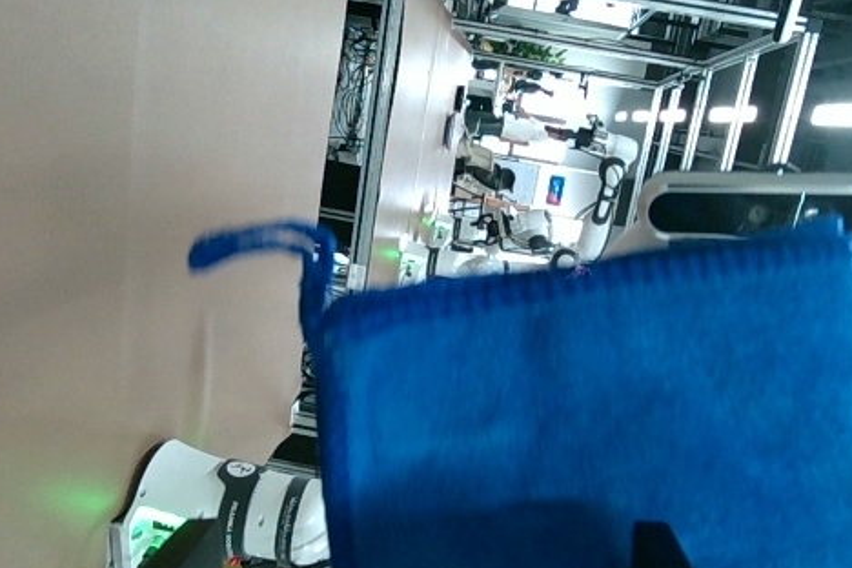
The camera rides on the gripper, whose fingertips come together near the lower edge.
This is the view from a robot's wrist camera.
Is the blue towel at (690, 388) on the left or right of the gripper as seen in the photo? Answer in a sentence. Relative to the gripper, the blue towel is on the right.
Before grasping, in my camera's picture, do I need to go up or down to point straight at the blue towel? Answer in a sentence. For the fingers to point right at the blue towel, the wrist-cam view says move up.
How much distance separates the camera from the blue towel (inches)? Round it. Answer in a sentence. Along the camera's viewing axis, the blue towel is 6 in out.
